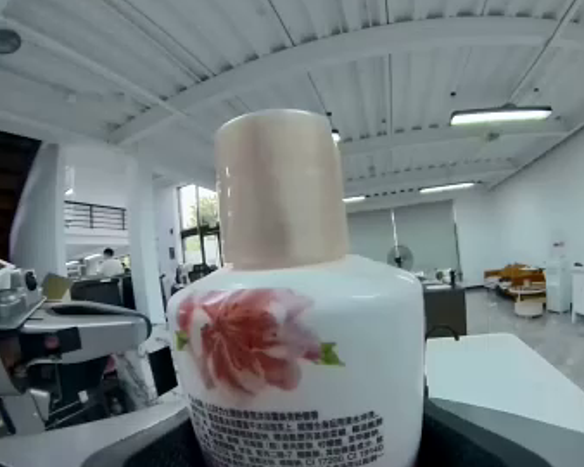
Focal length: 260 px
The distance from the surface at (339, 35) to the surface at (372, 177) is 3.26 m.
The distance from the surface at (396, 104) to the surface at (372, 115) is 0.31 m.
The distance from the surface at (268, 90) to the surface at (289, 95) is 0.22 m.
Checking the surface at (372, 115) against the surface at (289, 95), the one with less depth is the surface at (289, 95).
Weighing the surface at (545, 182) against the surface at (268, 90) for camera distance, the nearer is the surface at (268, 90).
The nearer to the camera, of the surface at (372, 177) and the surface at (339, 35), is the surface at (339, 35).
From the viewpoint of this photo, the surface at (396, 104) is 2.65 m away.
